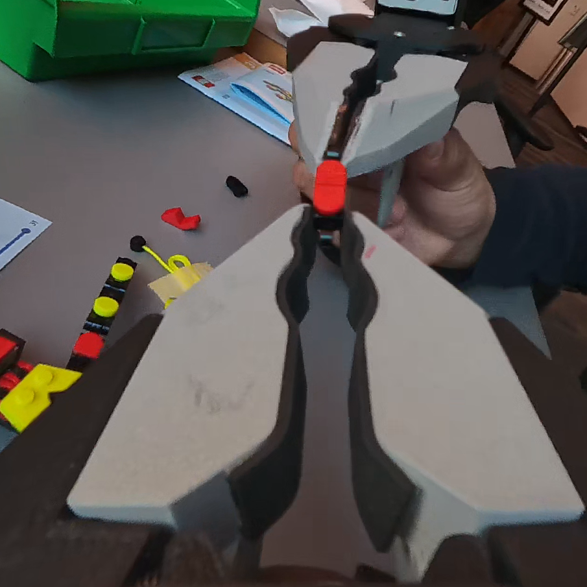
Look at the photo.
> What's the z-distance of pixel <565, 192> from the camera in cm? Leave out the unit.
34.8
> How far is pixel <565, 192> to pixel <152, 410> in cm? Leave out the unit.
35.3
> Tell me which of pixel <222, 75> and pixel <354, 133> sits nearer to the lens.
pixel <354, 133>
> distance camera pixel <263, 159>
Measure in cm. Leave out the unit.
36.3
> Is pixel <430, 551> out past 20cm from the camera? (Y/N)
N.
